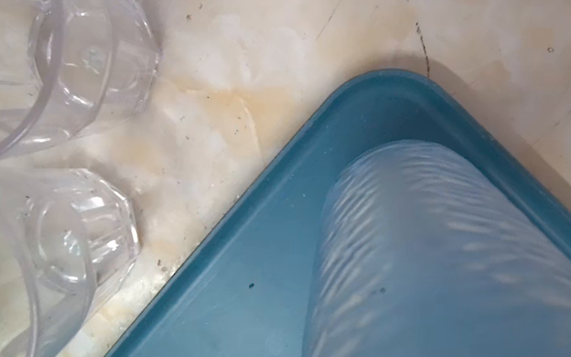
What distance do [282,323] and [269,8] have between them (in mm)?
141

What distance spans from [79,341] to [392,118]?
0.196 metres

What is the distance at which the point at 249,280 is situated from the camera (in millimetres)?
222

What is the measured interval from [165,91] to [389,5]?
112mm

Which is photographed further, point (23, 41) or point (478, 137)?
point (23, 41)

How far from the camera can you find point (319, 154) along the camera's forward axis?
0.212 m

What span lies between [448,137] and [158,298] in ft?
0.507

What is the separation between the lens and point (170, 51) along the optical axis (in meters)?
0.220

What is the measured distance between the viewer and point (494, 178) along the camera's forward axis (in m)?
0.201

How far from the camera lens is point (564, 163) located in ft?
0.662

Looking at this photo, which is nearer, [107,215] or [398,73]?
[398,73]

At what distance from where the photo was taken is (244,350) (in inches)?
8.91

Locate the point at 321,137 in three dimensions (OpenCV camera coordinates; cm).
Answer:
(1.7, -1.8, 21.1)

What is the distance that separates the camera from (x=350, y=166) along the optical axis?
0.203 m

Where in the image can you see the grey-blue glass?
[478, 334]

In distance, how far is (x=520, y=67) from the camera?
0.658 feet

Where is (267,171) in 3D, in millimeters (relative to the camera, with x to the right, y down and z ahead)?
(-8, -3, 211)
